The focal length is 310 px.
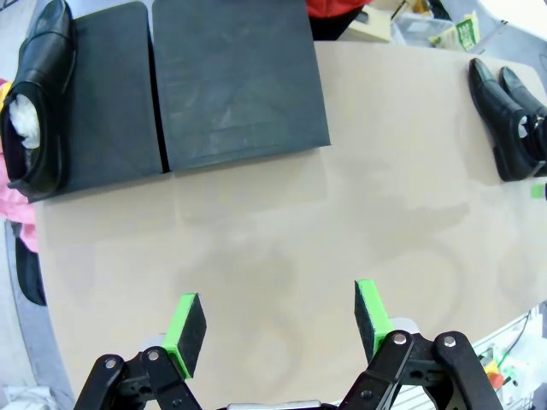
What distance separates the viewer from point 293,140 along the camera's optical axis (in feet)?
1.300

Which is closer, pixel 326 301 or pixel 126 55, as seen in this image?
pixel 126 55

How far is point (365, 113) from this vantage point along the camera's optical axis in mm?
485

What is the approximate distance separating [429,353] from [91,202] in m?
0.463

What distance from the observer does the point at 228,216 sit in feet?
1.432

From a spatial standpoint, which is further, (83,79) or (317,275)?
(317,275)

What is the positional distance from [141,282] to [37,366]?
1.452 m

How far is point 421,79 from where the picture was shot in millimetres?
513

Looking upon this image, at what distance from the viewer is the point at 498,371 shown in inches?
23.11

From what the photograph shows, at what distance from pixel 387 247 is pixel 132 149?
396mm

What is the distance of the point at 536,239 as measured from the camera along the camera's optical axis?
516 millimetres

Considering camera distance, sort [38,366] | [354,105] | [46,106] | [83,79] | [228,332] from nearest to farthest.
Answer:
[46,106] → [83,79] → [228,332] → [354,105] → [38,366]

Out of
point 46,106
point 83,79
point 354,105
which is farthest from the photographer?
point 354,105

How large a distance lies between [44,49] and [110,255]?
0.992ft

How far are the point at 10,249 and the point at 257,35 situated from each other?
1625 mm

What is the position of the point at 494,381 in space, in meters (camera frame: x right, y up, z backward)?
(0.511, -0.400, -0.509)

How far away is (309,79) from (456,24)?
66.59 inches

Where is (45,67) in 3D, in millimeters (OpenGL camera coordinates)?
(-270, 168, -265)

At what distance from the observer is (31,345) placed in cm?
112.8

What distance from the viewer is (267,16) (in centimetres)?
36.5

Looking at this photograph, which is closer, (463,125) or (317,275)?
(317,275)

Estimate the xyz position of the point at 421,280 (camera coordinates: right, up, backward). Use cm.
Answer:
(24.3, -11.7, -46.5)

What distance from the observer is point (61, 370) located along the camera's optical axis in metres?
1.139
